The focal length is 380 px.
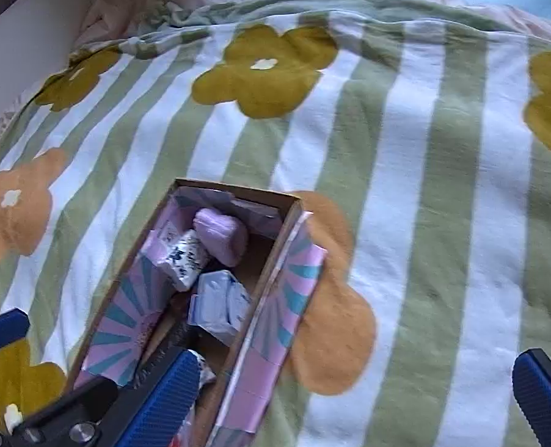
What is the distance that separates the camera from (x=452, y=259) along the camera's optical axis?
0.386m

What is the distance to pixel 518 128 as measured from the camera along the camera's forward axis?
1.309 ft

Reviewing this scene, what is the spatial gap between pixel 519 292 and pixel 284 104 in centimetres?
41.4

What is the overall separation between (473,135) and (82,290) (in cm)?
57.9

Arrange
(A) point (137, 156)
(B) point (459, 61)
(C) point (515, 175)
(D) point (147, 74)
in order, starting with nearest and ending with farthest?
(C) point (515, 175), (B) point (459, 61), (A) point (137, 156), (D) point (147, 74)

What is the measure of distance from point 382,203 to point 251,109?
254 millimetres

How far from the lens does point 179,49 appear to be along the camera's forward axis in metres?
0.756

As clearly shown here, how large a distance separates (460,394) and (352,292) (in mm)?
163

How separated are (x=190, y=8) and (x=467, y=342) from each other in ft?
3.060

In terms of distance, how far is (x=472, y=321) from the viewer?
34.7cm

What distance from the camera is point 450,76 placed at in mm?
501

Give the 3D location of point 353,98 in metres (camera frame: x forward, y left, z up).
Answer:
(0.503, -0.106, 0.180)

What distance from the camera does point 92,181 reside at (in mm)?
584

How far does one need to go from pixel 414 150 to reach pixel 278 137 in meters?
0.192

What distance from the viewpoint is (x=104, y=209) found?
55.1cm

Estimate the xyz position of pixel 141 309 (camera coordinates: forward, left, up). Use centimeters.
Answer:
(40.7, 16.0, -9.6)

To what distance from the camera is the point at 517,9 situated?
528mm

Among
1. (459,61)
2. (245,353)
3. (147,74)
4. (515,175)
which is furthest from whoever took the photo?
(147,74)

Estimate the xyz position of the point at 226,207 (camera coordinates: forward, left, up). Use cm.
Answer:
(43.4, 5.8, 1.9)

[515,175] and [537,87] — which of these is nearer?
[515,175]

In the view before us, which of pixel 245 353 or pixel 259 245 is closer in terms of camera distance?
pixel 245 353

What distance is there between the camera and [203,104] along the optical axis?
1.941 ft

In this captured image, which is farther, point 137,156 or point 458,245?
point 137,156
